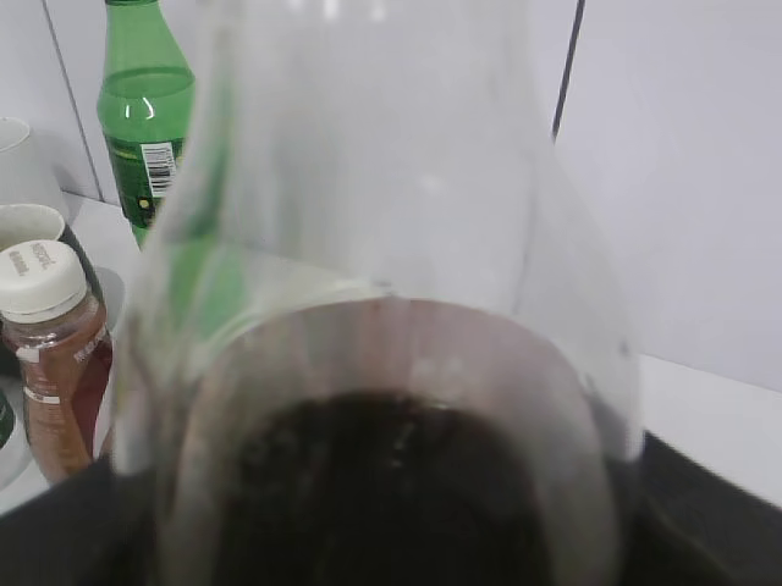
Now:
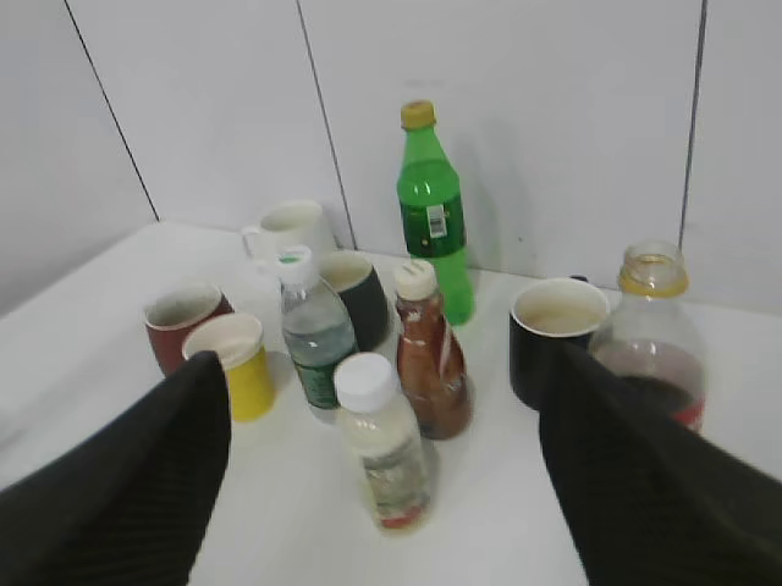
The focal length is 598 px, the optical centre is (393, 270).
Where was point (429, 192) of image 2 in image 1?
[150, 119]
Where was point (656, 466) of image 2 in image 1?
on the gripper
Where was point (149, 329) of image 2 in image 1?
out of view
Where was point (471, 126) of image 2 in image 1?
[250, 28]
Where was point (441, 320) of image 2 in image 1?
[100, 358]
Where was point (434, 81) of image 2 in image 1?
out of view
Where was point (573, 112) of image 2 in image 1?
[397, 25]
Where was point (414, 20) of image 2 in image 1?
out of view
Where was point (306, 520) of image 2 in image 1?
out of view
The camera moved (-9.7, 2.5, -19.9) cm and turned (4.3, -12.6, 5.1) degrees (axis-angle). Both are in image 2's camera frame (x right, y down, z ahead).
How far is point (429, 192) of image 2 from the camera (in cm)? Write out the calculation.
Match in image 1: (150, 119)
Lens distortion: small
With the camera's turn undone = (150, 119) rotated by (-4.3, 12.6, -5.1) degrees = (286, 189)
Disparity in x = 286 - 429 = -143 px
Pixels from centre = 286 - 393 = -107 px
Depth = (focal length * move right - pixels from centre * move ahead) / disparity = (598 * (-9.7) - (-107) * (-19.9)) / (-143) = (-5800.6 - 2129.3) / (-143) = -7929.9 / (-143) = 55.5 cm
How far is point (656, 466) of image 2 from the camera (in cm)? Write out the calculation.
Match in image 1: it moves with the camera, so can't triangulate
Depth ~ 7.6 cm
